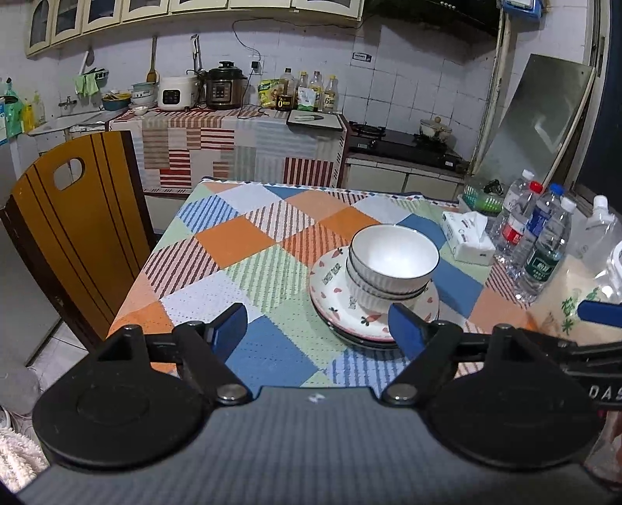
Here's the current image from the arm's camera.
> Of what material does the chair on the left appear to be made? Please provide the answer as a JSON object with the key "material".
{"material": "wood"}
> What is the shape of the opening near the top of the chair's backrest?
Roughly oval
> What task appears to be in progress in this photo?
The grippers appear to be positioned to handle or tidy the stacked tableware on the table.
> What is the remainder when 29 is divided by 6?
The remainder when 29 is divided by 6 is 5.
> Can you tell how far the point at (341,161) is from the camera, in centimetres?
Close to 145.2cm.
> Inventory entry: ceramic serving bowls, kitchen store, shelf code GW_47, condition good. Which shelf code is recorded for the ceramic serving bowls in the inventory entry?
GW_47
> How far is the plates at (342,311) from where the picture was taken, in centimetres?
40.1cm, roughly.
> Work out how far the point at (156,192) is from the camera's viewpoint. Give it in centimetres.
The camera is 149.4cm from the point at (156,192).
